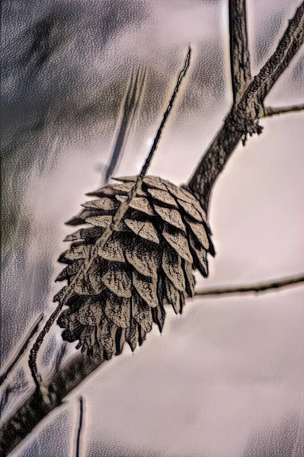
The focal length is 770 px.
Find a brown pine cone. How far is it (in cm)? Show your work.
Location: (132, 264)
Edges: (81, 349), (177, 188)
Span in the image = √((177 − 81)² + (349 − 188)²) = 187 px
Actual span ≈ 6.0 cm
Distance = focal length × actual span / span in the image = 770 × 6.0 / 187 = 24.7 cm
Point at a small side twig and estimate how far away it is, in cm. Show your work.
Location: (99, 245)
Edges: (32, 376), (190, 50)
Span in the image = √((190 − 32)² + (376 − 50)²) = 362 px
Actual span ≈ 11.7 cm
Distance = focal length × actual span / span in the image = 770 × 11.7 / 362 = 24.9 cm
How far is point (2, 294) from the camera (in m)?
0.270
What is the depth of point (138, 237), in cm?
24.0
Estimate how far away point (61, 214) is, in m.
0.269
